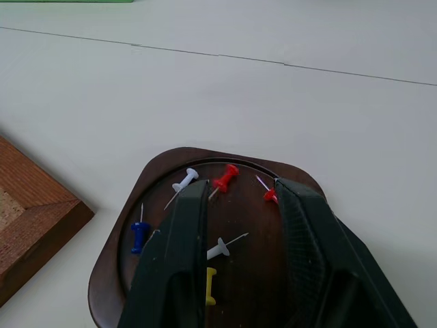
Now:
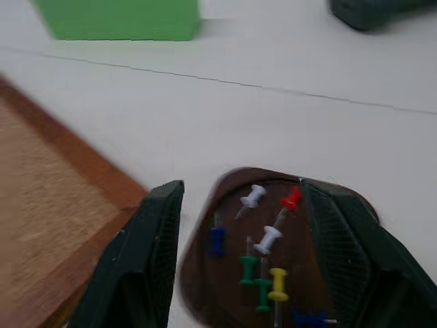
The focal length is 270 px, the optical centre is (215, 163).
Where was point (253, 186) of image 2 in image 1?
[188, 170]
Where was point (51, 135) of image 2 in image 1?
out of view
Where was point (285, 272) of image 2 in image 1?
[214, 272]
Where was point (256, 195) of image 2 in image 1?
[188, 179]
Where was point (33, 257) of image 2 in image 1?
out of view
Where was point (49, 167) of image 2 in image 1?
out of view
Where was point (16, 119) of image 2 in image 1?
out of view
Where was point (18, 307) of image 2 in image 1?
out of view
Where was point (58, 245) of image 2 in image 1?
out of view
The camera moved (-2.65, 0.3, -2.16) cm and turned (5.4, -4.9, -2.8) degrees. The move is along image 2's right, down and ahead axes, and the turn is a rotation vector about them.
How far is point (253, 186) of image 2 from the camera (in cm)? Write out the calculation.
In image 1: (188, 170)
Lens distortion: small
Corrected for the turn = (188, 170) rotated by (-5.4, 4.9, 2.8) degrees = (210, 195)
Shift in x = 210 - 253 = -43 px
Pixels from centre = 210 - 215 = -5 px
Depth = (focal length * move right - pixels from centre * move ahead) / shift = (270 * (-2.65) - (-5) * (-2.16)) / (-43) = (-715.5 - 10.8) / (-43) = -726.3 / (-43) = 16.9 cm
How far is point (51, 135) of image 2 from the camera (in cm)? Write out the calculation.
In image 1: out of view, so can't triangulate
Estimated depth ~ 20.4 cm
